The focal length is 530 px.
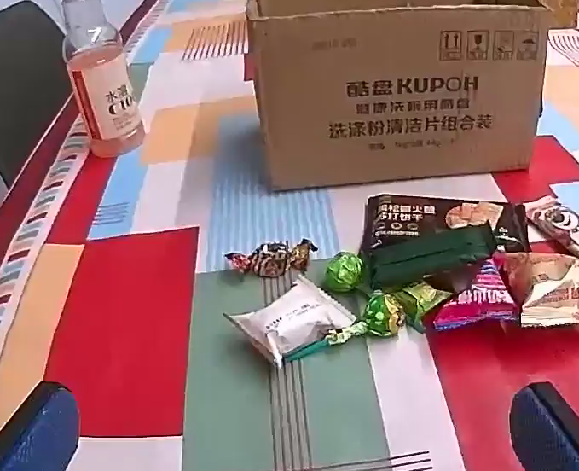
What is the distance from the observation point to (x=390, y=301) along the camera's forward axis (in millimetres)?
305

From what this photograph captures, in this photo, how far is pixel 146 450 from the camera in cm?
26.7

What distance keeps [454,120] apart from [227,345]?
246mm

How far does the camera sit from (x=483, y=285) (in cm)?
29.6

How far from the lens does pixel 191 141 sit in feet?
1.757

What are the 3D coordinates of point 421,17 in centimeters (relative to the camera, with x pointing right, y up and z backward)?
(9.4, 15.5, -34.2)

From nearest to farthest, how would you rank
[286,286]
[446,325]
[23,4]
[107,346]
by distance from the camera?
[446,325] < [107,346] < [286,286] < [23,4]

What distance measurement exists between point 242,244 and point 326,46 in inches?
6.27

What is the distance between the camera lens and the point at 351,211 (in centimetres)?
41.5

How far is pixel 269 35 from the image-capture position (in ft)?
1.150

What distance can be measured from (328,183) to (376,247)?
0.092 metres

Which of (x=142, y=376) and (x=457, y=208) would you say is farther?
(x=457, y=208)

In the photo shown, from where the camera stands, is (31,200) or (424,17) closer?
(424,17)

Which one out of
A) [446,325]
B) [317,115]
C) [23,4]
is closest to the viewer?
[446,325]

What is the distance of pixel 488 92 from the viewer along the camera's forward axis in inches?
14.99

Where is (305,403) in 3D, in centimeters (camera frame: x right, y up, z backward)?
(0.9, -9.4, -28.5)

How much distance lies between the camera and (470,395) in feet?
0.898

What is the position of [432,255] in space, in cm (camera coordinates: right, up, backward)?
(9.1, -1.3, -32.4)

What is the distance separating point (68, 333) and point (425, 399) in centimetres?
24.0

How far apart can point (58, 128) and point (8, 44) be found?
45.6 cm

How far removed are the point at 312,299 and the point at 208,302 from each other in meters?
0.078

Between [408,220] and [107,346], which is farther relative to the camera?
[408,220]

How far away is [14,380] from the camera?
0.307 meters
